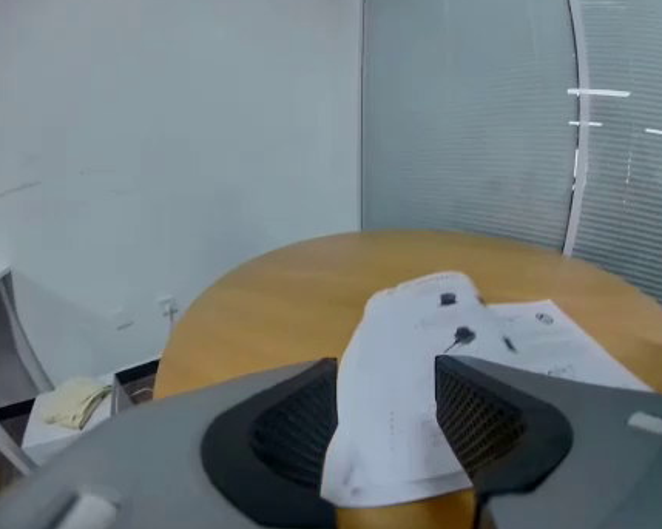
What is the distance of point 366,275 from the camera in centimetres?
48.4

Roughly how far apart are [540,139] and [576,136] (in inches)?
5.02

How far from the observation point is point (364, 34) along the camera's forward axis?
1.00 meters

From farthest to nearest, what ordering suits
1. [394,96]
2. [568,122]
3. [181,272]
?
[181,272], [394,96], [568,122]

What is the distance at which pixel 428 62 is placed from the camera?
2.547ft

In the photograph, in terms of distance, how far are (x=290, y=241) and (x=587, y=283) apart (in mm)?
1288

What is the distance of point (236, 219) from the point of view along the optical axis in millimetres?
1198

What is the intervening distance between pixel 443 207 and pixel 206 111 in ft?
4.05

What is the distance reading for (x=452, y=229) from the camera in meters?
0.93

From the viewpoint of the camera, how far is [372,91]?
1.08 metres

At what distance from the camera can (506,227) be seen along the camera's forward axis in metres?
0.72

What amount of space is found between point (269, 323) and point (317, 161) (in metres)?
1.12

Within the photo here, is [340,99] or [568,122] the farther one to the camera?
[340,99]

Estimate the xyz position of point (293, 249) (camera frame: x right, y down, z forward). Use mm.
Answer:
(-109, -44, 691)

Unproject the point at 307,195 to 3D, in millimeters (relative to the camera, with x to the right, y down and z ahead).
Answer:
(-137, -386, 1289)

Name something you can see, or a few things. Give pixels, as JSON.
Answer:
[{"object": "plain white wall", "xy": [127, 165]}]

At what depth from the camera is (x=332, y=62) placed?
1.11 metres

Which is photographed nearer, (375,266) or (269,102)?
(375,266)
